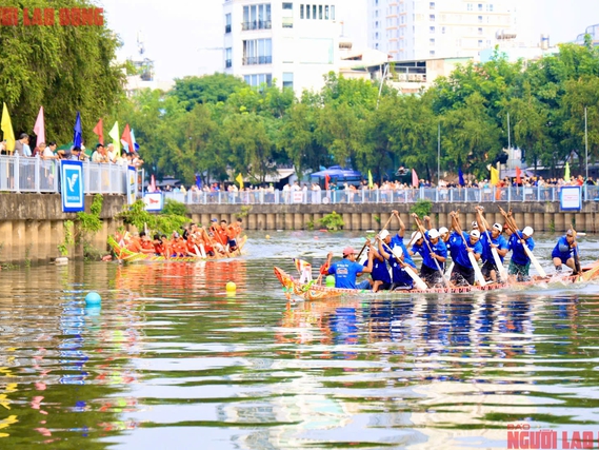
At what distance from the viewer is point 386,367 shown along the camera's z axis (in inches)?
564

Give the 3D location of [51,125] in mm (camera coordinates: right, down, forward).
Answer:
(-9132, -3637, 43233)

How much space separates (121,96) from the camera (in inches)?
1966

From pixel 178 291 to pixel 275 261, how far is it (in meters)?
13.8

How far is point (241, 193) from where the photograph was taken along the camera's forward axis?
246 ft

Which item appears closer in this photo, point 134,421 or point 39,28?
point 134,421

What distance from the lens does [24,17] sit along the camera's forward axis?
124 ft

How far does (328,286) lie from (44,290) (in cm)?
687

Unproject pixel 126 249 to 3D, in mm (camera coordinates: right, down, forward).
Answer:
(-5763, 808, 39248)

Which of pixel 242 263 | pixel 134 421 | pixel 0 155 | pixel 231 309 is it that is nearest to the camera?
pixel 134 421

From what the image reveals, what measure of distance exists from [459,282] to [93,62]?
2091cm

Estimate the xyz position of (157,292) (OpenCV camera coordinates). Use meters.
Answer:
(-3.23, 1.53, 26.72)

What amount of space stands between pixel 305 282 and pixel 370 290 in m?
1.48

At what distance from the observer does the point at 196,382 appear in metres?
13.4

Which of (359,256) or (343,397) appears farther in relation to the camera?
(359,256)

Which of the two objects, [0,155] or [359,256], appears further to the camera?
[0,155]

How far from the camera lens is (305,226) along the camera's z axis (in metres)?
73.4

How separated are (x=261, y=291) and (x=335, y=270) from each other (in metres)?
3.36

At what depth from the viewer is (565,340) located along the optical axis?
55.6 feet

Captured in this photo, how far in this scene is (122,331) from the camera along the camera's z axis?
60.5ft

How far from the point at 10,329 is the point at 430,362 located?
7.27m

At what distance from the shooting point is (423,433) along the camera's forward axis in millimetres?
10596

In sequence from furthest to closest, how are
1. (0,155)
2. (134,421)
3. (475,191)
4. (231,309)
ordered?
(475,191)
(0,155)
(231,309)
(134,421)
